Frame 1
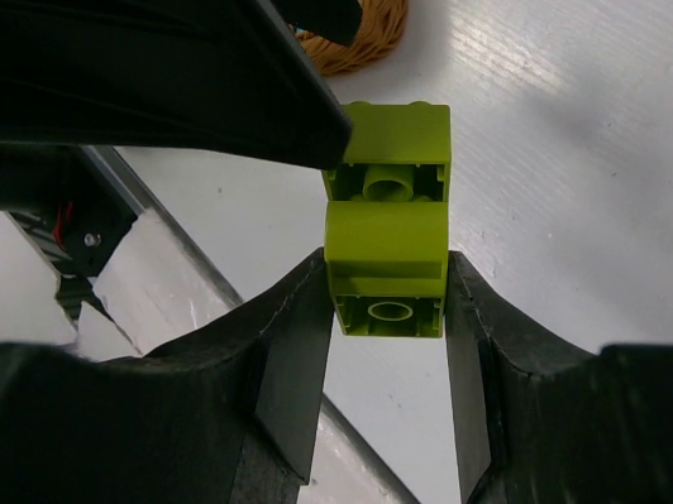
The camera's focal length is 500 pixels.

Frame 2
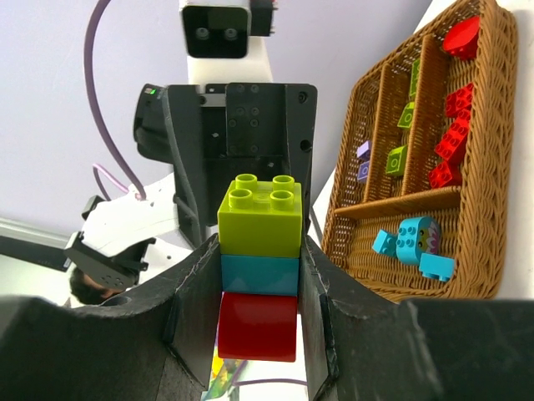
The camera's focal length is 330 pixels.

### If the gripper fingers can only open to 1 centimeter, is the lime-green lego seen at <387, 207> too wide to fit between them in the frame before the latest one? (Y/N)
Y

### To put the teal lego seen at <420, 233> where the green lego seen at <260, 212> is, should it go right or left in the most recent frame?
left

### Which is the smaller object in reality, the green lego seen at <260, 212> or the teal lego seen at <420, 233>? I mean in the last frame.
the green lego

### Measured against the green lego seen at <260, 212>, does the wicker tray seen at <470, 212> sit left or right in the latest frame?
right

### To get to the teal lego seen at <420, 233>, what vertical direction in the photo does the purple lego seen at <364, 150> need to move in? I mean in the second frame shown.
down

